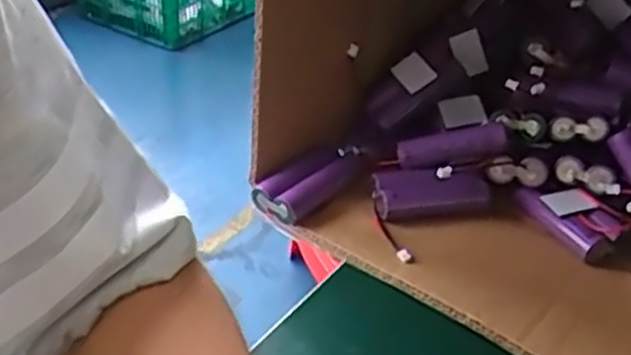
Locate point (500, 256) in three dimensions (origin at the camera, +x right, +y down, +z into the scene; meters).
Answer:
(0.105, 0.045, 0.417)

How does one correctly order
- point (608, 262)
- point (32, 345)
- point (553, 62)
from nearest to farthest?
point (32, 345) → point (608, 262) → point (553, 62)

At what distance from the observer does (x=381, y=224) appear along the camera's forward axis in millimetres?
437

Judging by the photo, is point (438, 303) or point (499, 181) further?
point (499, 181)

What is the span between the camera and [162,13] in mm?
2198

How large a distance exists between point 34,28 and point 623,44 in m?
0.376

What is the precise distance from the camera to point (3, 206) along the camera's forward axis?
23.6cm

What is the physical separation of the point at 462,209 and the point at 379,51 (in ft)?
0.435

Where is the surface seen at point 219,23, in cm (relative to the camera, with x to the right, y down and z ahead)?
(-31.8, -51.4, 243.5)

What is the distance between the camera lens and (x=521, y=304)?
0.397 meters

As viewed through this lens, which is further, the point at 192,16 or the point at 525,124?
the point at 192,16

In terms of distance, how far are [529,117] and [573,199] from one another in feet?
0.194

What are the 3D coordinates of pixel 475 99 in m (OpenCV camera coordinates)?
(0.107, -0.052, 0.489)

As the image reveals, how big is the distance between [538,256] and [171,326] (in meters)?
0.236

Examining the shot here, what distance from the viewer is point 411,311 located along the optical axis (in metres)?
0.390

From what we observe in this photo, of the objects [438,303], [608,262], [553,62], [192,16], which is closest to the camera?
[438,303]

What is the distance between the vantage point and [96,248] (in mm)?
261

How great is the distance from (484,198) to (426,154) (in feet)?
0.146

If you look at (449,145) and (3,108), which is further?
(449,145)

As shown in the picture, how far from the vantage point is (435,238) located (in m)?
0.435

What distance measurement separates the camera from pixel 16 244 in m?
0.249

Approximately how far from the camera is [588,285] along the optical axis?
40.3 centimetres

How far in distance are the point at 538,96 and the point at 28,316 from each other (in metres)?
0.320
